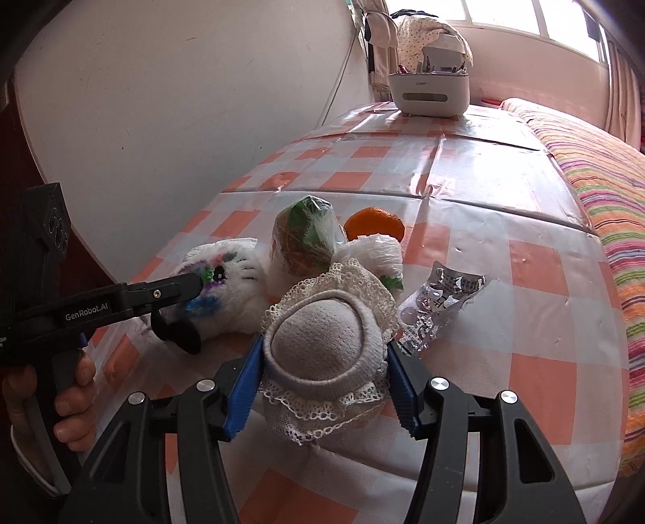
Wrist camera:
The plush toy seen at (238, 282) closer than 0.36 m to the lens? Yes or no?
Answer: Yes.
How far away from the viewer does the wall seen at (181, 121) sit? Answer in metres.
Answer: 0.438 m or so.
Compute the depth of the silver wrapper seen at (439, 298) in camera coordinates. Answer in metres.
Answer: Roughly 0.140 m from the viewpoint.
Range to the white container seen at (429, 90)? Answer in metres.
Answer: 0.410 m, roughly.
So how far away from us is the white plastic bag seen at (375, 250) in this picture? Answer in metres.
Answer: About 0.138 m from the camera.
